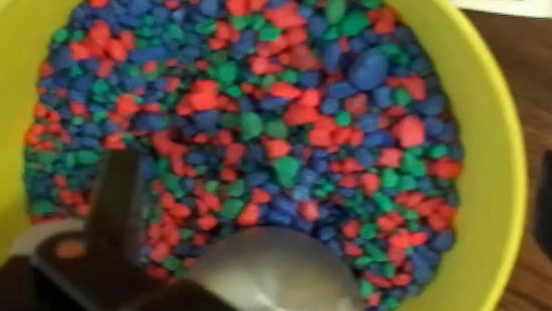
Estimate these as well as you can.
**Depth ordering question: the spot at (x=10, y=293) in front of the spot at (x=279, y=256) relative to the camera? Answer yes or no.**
yes

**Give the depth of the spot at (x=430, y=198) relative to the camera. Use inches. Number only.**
9.7

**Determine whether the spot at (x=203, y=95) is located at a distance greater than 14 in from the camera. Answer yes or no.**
no

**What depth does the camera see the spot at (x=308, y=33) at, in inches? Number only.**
9.1

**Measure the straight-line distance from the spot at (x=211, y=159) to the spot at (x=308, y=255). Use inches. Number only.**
1.9

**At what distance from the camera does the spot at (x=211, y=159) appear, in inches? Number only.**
10.3

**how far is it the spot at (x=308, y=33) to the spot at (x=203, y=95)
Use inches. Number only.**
1.8

